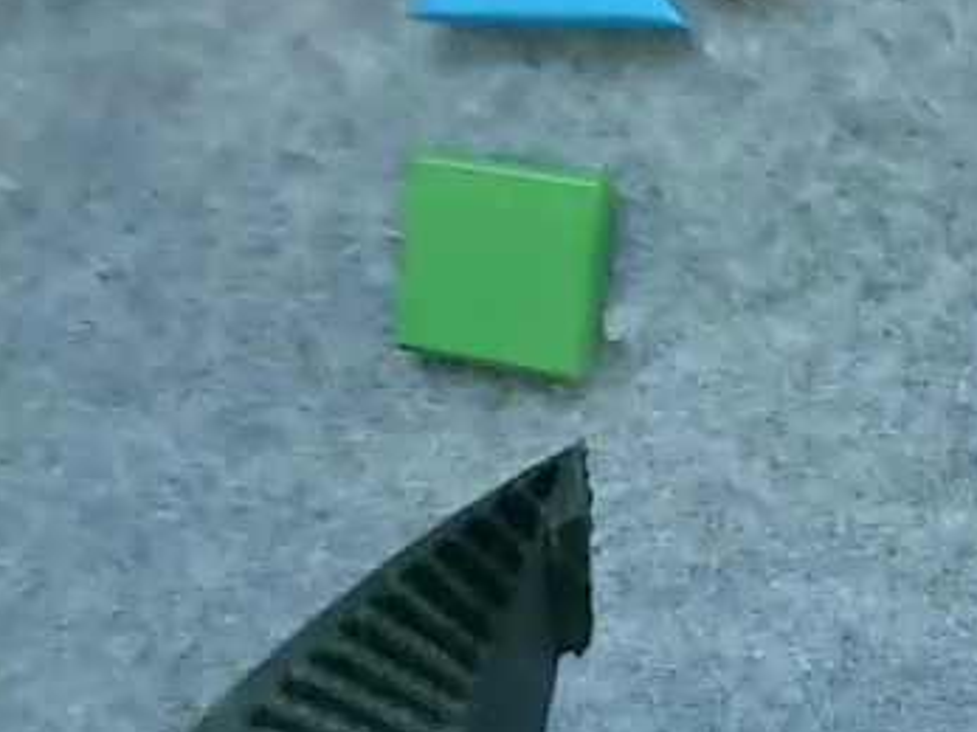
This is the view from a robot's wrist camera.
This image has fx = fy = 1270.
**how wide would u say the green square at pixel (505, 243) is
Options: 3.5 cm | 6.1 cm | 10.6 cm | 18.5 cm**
3.5 cm

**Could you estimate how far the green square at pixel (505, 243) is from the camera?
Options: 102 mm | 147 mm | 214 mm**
214 mm

